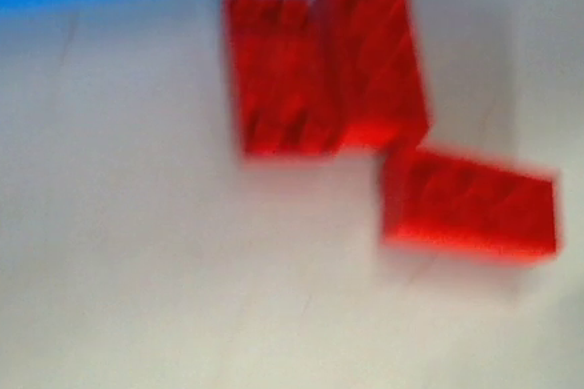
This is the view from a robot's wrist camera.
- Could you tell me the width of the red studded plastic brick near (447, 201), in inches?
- 1.3 in
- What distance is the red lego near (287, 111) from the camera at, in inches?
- 6.8 in
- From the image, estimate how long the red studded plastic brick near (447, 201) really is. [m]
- 0.065 m
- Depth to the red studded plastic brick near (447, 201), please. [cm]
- 18.0 cm
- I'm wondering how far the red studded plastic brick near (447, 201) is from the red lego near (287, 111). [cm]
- 6.2 cm
